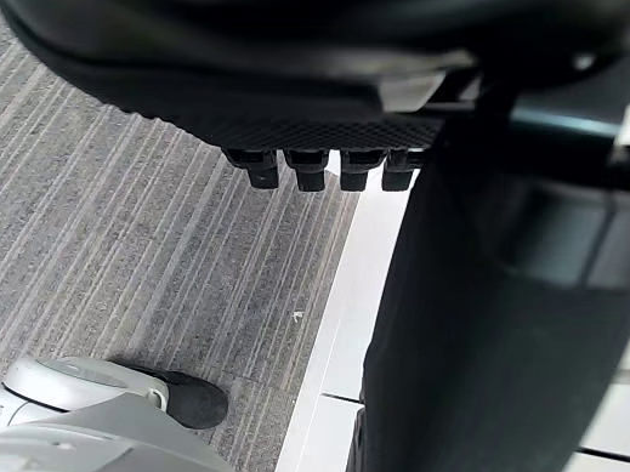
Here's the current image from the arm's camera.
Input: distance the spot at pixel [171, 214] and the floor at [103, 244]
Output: Around 11.2 cm.
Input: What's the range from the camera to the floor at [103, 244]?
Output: Around 58.7 cm.
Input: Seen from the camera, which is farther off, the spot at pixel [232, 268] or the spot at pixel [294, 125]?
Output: The spot at pixel [232, 268].
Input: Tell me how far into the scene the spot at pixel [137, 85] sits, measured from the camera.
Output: Around 5.5 cm.
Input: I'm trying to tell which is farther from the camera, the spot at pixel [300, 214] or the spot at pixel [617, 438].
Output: The spot at pixel [300, 214].
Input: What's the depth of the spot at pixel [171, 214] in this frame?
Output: Around 63.5 cm.
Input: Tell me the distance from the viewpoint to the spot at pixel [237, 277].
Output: Around 64.4 cm.
